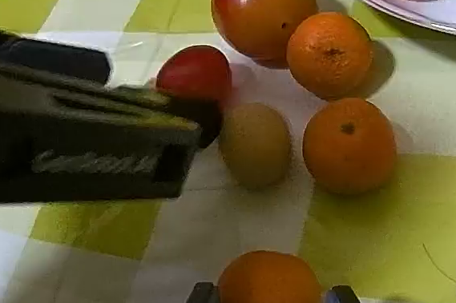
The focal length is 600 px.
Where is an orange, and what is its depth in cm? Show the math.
Pixel: (351, 152)
Opposite edges: (337, 101), (360, 193)
Apparent size = sqrt((360 - 337)^2 + (193 - 101)^2) = 95 px
True size ≈ 3.3 cm
Distance = focal length * true size / apparent size = 600 * 3.3 / 95 = 20.8 cm
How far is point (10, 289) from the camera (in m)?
0.22
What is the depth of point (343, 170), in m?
0.20
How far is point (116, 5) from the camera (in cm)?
30.2
